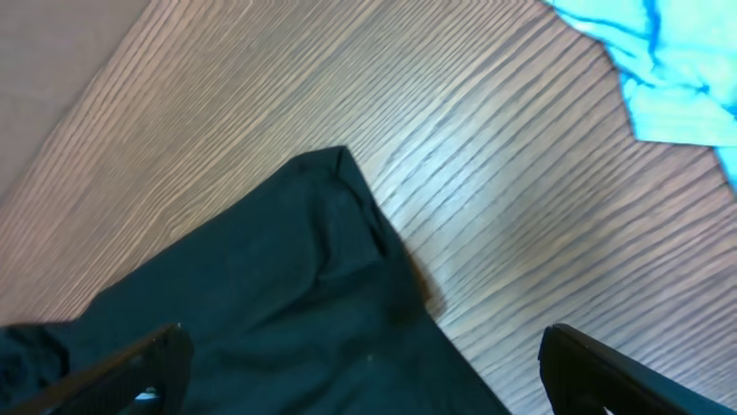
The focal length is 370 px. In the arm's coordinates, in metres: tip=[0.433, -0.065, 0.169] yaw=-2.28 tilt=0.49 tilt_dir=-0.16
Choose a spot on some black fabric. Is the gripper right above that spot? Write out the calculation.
Black fabric: at (285, 286)
Where the gripper would land: (433, 251)
Gap right in the image ≈ -0.118 m
Gap up in the image ≈ -0.033 m
Image right, in the arm's axes = (cos(yaw), sin(yaw)) = (cos(-2.28), sin(-2.28)) = (-0.651, -0.759)
Image up, in the arm's axes = (-sin(yaw), cos(yaw)) = (0.759, -0.651)
Move = gap right × image right + gap up × image up = -0.118 × (-0.651, -0.759) + (-0.033) × (0.759, -0.651) = (0.052, 0.111) m
New position = tip + move = (0.433, -0.065) + (0.052, 0.111) = (0.485, 0.046) m
Length of the move = √(0.052² + 0.111²) = 0.123 m
Lined up (within 0.02 m)? 0.123 ≥ 0.02, so no
